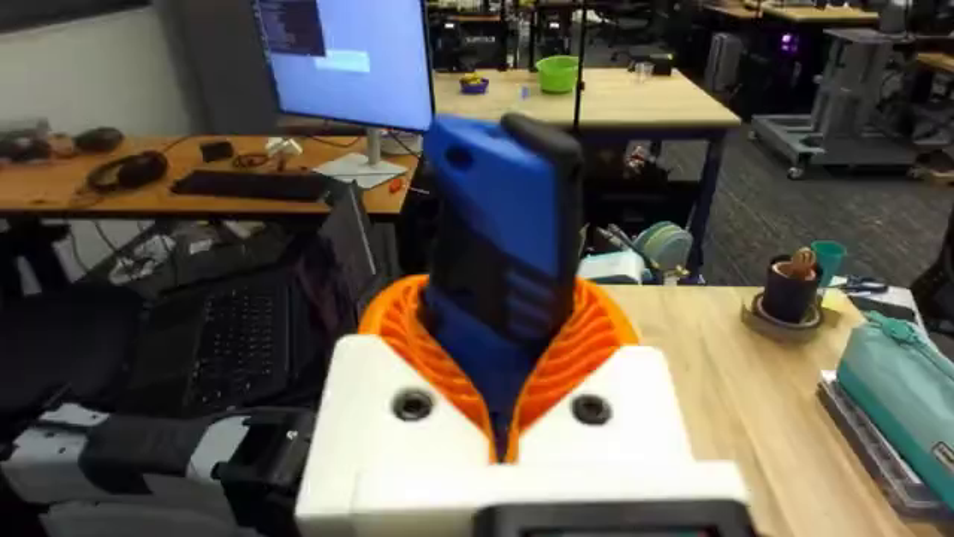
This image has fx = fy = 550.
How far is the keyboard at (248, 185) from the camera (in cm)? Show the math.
Physical size ≈ 44.2 cm
Endpoints: (173, 183), (333, 188)
Size in the image = sqrt((333 - 173)^2 + (188 - 183)^2) = 160 px
Depth = focal length * physical size / size in the image = 550 * 44.2 / 160 = 151.9 cm
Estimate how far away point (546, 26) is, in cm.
274.3
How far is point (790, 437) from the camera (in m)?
0.687
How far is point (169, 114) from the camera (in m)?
2.731
